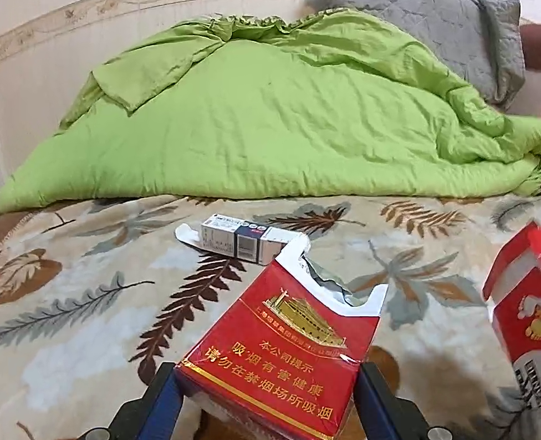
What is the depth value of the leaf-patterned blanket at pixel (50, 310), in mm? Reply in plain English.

Measured from the camera, the leaf-patterned blanket at pixel (50, 310) is 289 mm away.

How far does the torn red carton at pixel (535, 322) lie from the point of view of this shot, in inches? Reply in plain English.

From where the picture was taken, the torn red carton at pixel (535, 322) is about 4.8 in away.

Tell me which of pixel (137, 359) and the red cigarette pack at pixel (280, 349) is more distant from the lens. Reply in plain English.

Ranking pixel (137, 359) and the red cigarette pack at pixel (280, 349) by depth, the farther comes out as pixel (137, 359).

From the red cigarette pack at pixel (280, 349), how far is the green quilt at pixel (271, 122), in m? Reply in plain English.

Straight-line distance, the red cigarette pack at pixel (280, 349) to the green quilt at pixel (271, 122): 0.569 m.

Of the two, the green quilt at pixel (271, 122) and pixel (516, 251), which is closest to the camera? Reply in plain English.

Of pixel (516, 251) and the green quilt at pixel (271, 122), the one nearer the lens is pixel (516, 251).

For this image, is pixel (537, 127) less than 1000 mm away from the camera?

Yes.

